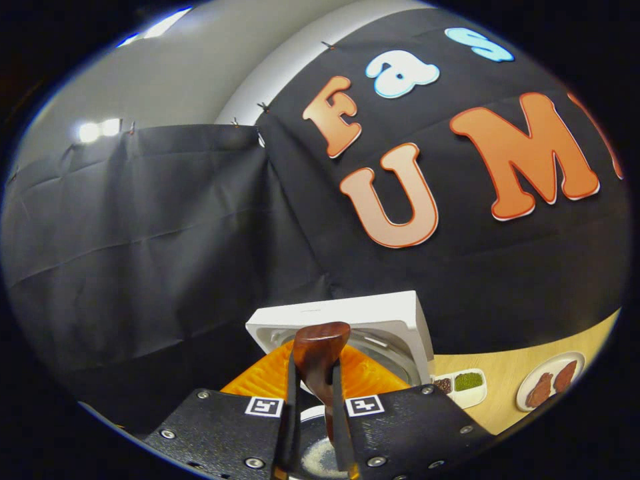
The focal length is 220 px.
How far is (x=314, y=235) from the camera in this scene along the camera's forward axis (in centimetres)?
100.4

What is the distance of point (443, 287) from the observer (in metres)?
0.604

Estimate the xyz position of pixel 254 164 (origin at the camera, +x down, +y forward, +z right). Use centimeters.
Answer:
(-44.0, 100.5, -33.0)

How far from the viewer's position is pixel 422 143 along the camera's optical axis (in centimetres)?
47.9

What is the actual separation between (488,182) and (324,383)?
0.571 m

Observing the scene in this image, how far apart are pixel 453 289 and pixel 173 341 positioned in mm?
907

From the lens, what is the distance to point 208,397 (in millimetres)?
57

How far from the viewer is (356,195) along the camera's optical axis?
2.422 ft

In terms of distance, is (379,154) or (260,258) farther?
(260,258)

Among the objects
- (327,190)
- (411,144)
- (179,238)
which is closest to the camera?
(411,144)

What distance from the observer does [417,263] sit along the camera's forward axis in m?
0.655

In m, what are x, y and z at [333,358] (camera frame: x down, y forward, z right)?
(0.071, 0.098, 0.008)

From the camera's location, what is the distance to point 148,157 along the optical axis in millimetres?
587

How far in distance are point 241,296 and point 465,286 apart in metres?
0.755

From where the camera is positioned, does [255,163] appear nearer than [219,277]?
No

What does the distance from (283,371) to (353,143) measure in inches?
28.68

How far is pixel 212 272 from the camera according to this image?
27.19 inches

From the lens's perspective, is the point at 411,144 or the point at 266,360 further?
the point at 411,144

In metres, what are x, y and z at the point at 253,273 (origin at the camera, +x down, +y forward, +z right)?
(0.143, 0.790, -0.256)

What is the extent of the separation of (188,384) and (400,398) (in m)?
0.730

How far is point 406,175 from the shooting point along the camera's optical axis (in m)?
0.565

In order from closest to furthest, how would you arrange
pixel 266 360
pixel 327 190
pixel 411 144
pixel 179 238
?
pixel 266 360, pixel 411 144, pixel 179 238, pixel 327 190

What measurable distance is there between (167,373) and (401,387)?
2.399 ft
